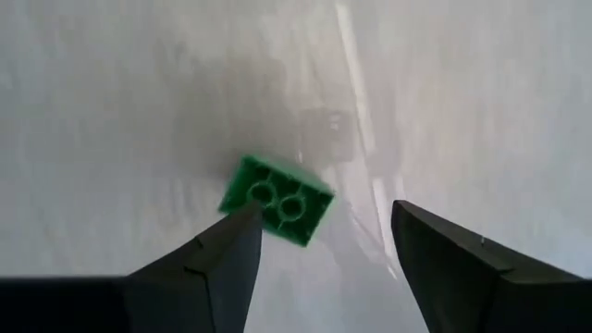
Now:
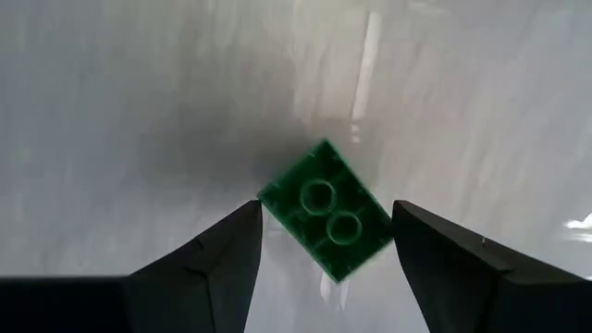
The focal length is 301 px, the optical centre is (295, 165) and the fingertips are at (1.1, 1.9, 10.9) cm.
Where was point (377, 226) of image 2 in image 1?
[317, 197]
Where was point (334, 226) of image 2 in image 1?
[283, 210]
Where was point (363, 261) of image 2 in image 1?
[315, 227]
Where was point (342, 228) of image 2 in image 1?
[291, 208]
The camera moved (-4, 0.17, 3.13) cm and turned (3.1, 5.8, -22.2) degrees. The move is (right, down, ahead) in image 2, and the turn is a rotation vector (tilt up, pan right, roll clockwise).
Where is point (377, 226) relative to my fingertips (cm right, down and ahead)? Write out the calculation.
In image 1: (317, 197)
Lens distortion: small
Corrected for the turn = (317, 197) rotated by (-3.1, -5.8, 22.2) degrees = (270, 213)
Shift in x = 270 - 377 = -107 px
Pixels from centre = 270 - 295 = -25 px
Depth = (focal length * move right - pixels from centre * move ahead) / shift = (301 * (-4) - (-25) * 3.13) / (-107) = (-1204 - (-78.25)) / (-107) = -1125.75 / (-107) = 10.5 cm
Right of the camera = (x - centre x) * depth / focal length = (377 - 295) * 10.5 / 301 = 2.9 cm
Down from the camera = (y - centre y) * depth / focal length = (226 - 165) * 10.5 / 301 = 2.1 cm
Offset = (right, down, depth) - fingertips = (2.9, 2.1, 10.5) - (1.1, 1.9, 10.9) = (1.8, 0.2, -0.4) cm
Is that point where the fingertips would close? yes
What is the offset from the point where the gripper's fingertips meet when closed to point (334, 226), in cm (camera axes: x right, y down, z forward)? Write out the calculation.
In image 1: (283, 210)
Lens distortion: small
Corrected for the turn = (283, 210) rotated by (-3.1, -5.8, 22.2) degrees = (233, 213)
Shift in x = 233 - 334 = -101 px
Pixels from centre = 233 - 295 = -62 px
Depth = (focal length * move right - pixels from centre * move ahead) / shift = (301 * (-4) - (-62) * 3.13) / (-101) = (-1204 - (-194.06)) / (-101) = -1009.94 / (-101) = 10.0 cm
Right of the camera = (x - centre x) * depth / focal length = (334 - 295) * 10.0 / 301 = 1.3 cm
Down from the camera = (y - centre y) * depth / focal length = (226 - 165) * 10.0 / 301 = 2.0 cm
Offset = (right, down, depth) - fingertips = (1.3, 2.0, 10.0) - (1.1, 1.9, 10.9) = (0.2, 0.1, -0.9) cm
Is that point where the fingertips would close? yes
